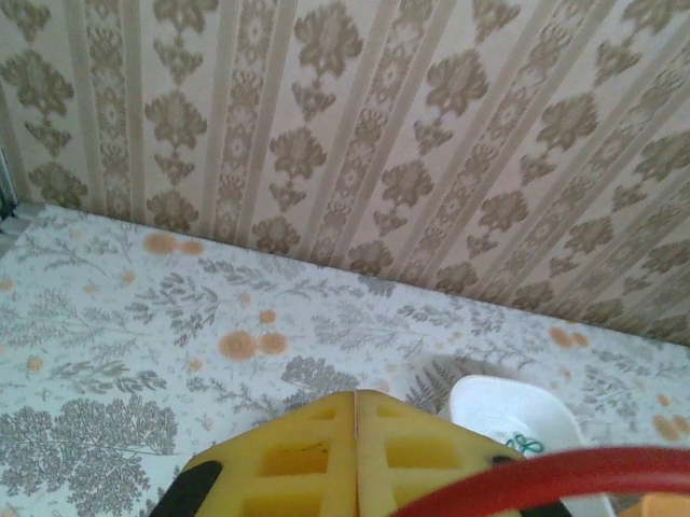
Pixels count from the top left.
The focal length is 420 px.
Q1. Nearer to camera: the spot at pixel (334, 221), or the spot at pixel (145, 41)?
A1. The spot at pixel (145, 41).

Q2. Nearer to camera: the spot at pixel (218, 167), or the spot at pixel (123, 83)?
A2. The spot at pixel (123, 83).

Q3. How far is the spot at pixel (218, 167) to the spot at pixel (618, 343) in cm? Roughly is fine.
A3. 69cm.

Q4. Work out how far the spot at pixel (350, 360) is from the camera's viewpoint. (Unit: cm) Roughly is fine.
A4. 52cm.

